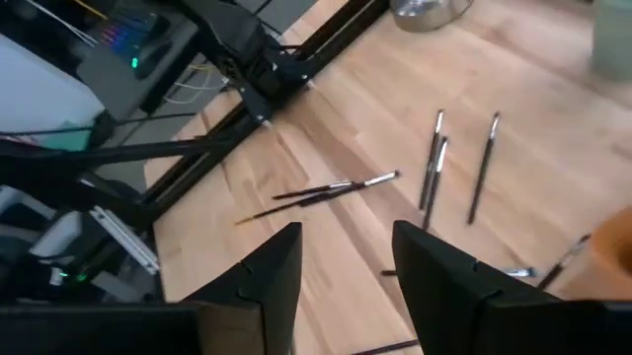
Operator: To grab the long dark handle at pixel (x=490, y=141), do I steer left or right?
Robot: right
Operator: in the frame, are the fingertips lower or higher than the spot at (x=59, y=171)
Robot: lower
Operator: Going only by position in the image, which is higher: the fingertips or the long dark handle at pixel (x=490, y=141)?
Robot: the long dark handle at pixel (x=490, y=141)
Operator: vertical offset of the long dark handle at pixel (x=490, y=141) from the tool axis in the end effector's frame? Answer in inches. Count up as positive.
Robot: -1.4
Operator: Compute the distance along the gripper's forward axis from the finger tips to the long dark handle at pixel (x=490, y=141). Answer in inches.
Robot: 10.4
